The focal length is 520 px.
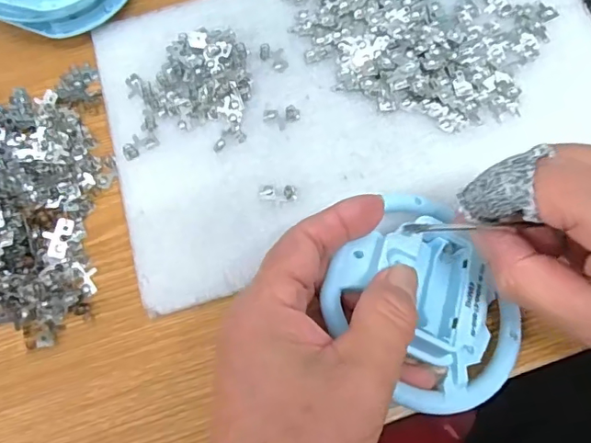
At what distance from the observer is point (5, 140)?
293 mm

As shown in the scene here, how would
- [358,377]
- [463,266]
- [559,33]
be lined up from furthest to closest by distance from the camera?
[559,33] → [463,266] → [358,377]

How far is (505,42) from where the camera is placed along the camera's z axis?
313mm

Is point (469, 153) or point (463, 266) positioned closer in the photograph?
point (463, 266)

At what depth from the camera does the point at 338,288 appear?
0.243 metres

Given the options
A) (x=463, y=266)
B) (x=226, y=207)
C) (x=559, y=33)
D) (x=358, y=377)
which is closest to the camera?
(x=358, y=377)

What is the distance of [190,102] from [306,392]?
0.607 ft

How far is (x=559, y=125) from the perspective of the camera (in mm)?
298

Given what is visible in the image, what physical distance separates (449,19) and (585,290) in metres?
0.192

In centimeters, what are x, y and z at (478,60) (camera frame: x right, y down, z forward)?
(11.0, -9.8, 31.0)

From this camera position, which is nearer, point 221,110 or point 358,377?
point 358,377

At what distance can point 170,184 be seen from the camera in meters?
0.290

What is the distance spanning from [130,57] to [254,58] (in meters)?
0.077

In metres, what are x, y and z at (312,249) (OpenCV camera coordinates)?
(0.007, 0.012, 0.230)

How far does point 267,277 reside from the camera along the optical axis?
214mm

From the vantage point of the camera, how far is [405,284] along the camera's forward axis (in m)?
0.224

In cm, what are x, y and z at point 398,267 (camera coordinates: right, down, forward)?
(4.4, 1.9, 23.0)

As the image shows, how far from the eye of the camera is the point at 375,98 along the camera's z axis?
0.304 metres

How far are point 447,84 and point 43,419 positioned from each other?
0.937ft

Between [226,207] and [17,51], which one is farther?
[17,51]

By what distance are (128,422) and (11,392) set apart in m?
0.063

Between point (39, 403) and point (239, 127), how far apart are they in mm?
179

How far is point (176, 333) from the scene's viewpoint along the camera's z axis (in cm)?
28.0
